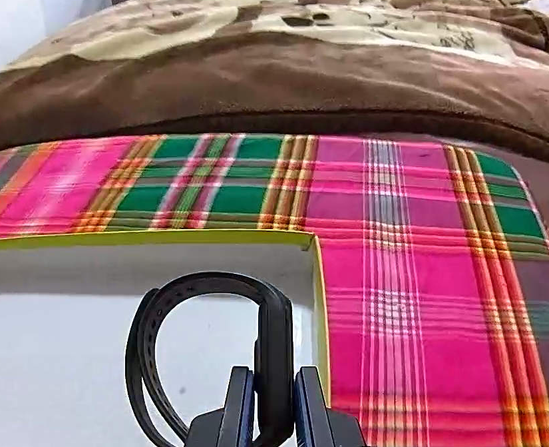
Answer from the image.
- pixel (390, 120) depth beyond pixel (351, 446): 52.2 centimeters
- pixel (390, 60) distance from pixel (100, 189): 60.0 centimeters
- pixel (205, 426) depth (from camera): 8.8 centimeters
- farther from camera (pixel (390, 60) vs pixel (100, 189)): pixel (390, 60)
